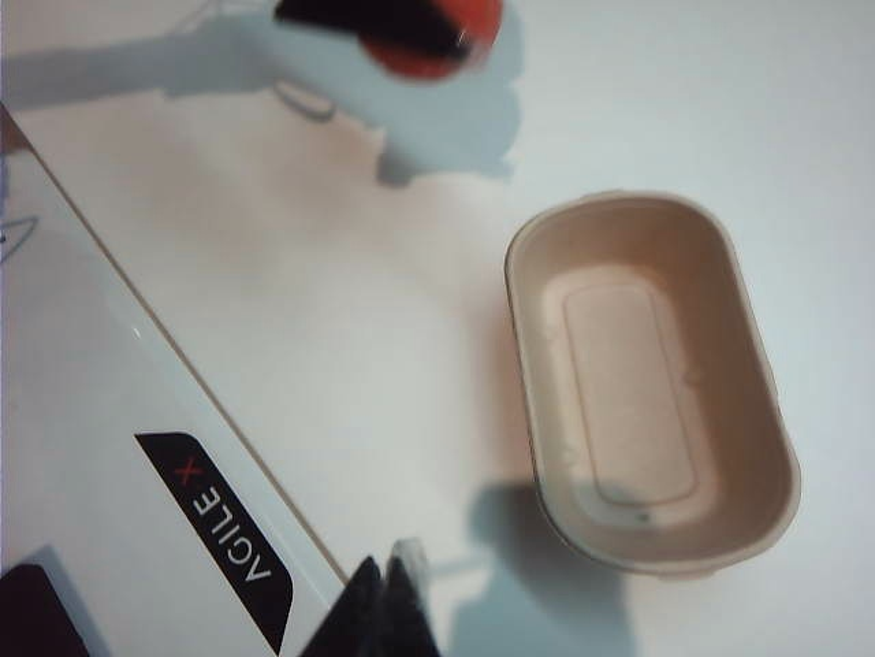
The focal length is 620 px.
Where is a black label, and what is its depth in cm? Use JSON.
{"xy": [229, 533], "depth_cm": 34.0}
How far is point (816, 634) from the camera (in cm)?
29.0
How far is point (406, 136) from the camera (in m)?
0.43
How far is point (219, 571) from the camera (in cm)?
33.3
